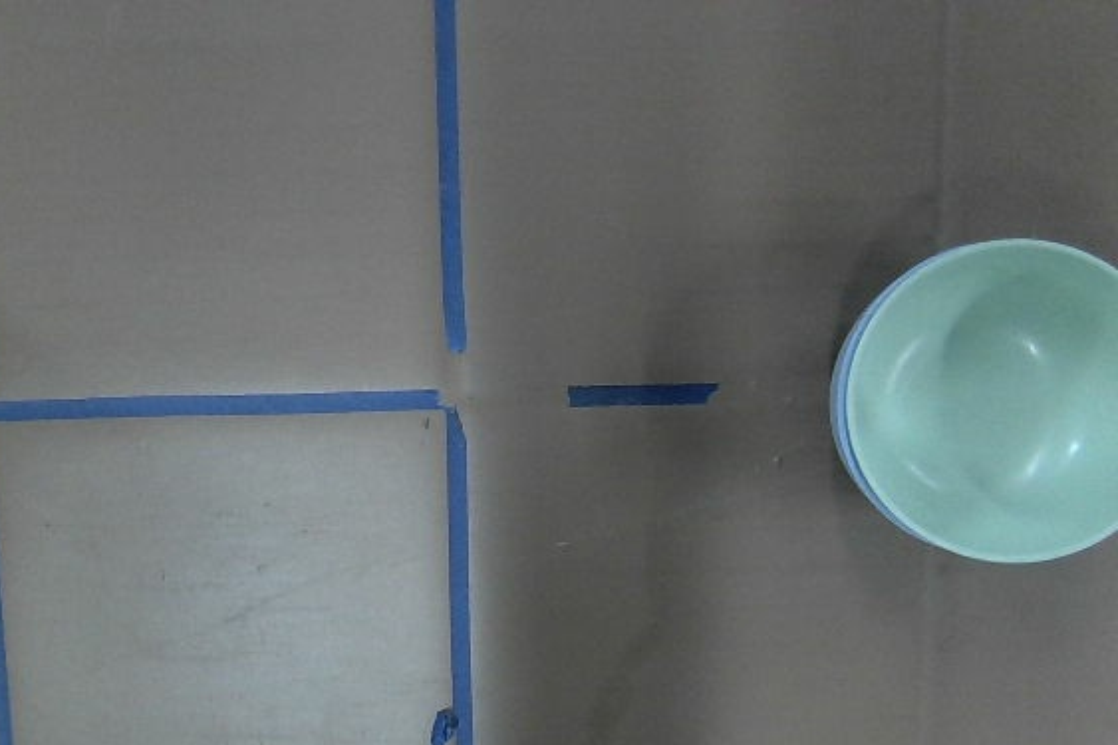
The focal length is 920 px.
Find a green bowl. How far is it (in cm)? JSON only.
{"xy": [974, 406], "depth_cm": 44.5}
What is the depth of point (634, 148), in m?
0.44
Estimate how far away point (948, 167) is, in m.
0.44
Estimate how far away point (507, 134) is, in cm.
44.0
